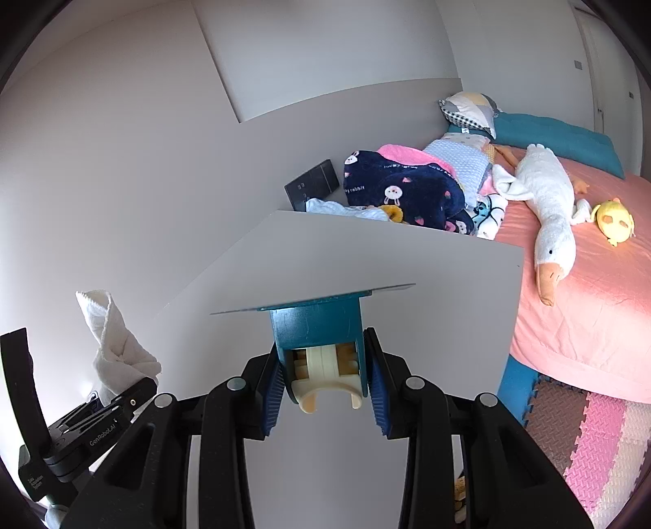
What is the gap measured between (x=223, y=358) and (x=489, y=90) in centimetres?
295.0

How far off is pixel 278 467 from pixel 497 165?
1.087 meters

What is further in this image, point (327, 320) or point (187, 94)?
point (187, 94)

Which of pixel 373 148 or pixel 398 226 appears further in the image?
pixel 373 148

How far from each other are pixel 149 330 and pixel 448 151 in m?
1.086

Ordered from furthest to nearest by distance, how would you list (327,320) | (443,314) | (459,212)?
1. (459,212)
2. (443,314)
3. (327,320)

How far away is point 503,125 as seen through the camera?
111.4 cm

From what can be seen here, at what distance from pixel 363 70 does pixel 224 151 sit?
24.53 inches

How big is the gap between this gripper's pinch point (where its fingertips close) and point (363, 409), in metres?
0.101

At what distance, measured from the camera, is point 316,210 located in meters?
0.583

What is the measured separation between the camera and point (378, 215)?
0.456m

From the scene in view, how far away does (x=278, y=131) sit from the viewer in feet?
1.609

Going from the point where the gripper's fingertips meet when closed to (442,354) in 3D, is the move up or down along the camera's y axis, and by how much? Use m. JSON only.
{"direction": "down", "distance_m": 0.035}

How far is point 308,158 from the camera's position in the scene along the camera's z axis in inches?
22.85

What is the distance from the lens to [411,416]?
2.56 inches

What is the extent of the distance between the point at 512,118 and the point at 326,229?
175.0cm

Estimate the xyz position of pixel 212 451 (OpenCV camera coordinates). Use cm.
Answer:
(-2.9, 4.5, 4.7)

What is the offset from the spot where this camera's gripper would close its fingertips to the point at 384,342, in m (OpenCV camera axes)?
(0.054, 0.028, 0.101)

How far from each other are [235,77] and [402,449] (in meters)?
0.633

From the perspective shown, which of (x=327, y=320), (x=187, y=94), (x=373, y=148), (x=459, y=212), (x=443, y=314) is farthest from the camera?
(x=373, y=148)

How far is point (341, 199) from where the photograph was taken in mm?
690

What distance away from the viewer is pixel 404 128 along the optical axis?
3.013 feet

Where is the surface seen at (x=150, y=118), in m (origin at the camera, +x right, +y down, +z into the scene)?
(-0.299, -0.265, 0.279)

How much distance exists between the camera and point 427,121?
1097 mm

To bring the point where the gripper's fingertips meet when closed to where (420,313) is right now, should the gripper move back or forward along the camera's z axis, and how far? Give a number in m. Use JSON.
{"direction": "forward", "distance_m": 0.113}

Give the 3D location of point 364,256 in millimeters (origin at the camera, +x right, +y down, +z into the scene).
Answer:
(51, -24, 335)

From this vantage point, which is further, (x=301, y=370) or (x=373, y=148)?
(x=373, y=148)
